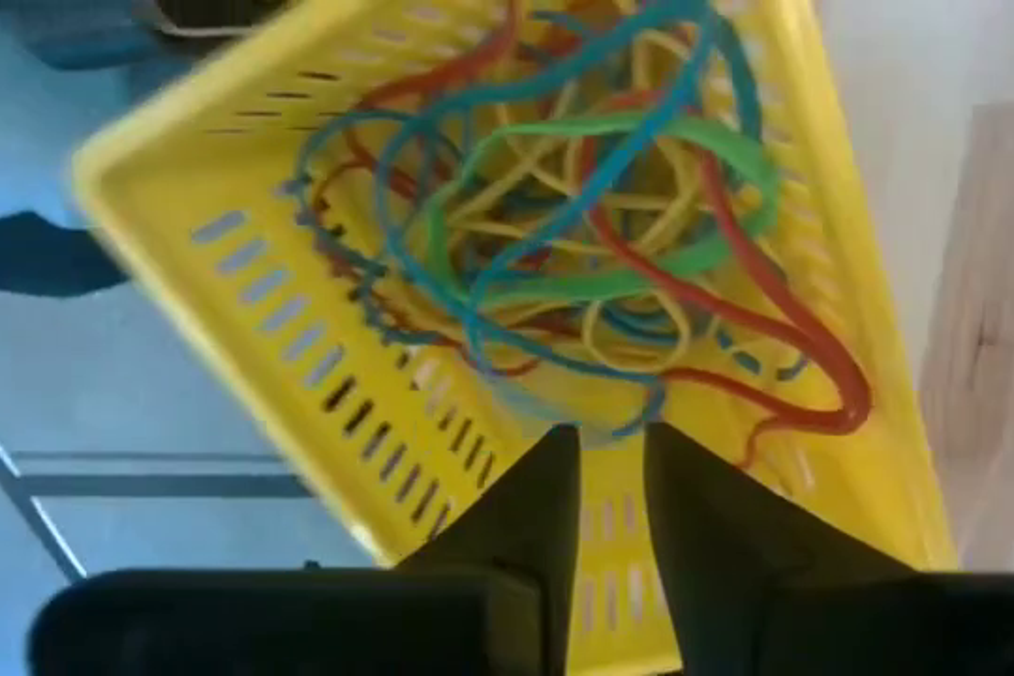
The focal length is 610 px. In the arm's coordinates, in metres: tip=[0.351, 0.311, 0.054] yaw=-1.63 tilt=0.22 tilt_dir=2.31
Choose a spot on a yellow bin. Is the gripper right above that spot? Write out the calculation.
Yellow bin: pixel (252, 282)
Going straight down, the gripper lands at: (628, 320)
Gap right in the picture ≈ -0.076 m
Gap up in the picture ≈ 0.019 m
Picture right, in the arm's axes = (cos(yaw), sin(yaw)) = (cos(-1.63), sin(-1.63)) = (-0.059, -0.998)
Picture up, in the arm's axes = (-sin(yaw), cos(yaw)) = (0.998, -0.059)
Move = gap right · picture right + gap up · picture up = -0.076 · (-0.059, -0.998) + 0.019 · (0.998, -0.059) = (0.023, 0.075) m
Goal = tip + move = (0.351, 0.311) + (0.023, 0.075) = (0.374, 0.386) m
Length of the move = √(0.023² + 0.075²) = 0.078 m
Lined up (within 0.02 m)? 0.078 ≥ 0.02, so no
